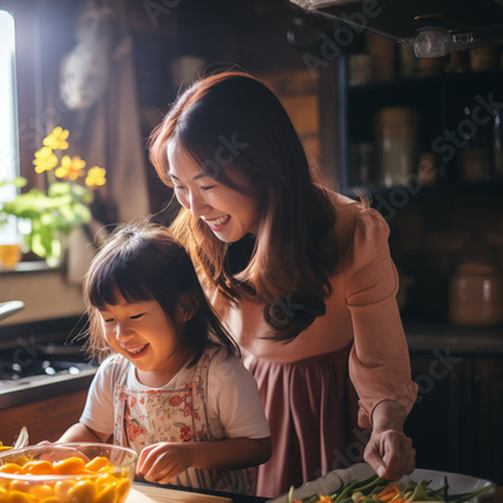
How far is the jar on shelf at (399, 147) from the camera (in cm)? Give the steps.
Edge pixels: (396, 106), (399, 185)
True span: about 31.8 cm
Span in the image = sqrt((399 - 396)^2 + (185 - 106)^2) = 79 px
Focal length: about 790 px
Distance from the camera = focal length * true span / span in the image = 790 * 31.8 / 79 = 318.0 cm
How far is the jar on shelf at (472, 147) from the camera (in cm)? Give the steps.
Edge pixels: (474, 105), (474, 182)
True span: about 29.6 cm
Span in the image = 182 - 105 = 77 px
Distance from the camera = focal length * true span / span in the image = 790 * 29.6 / 77 = 303.7 cm
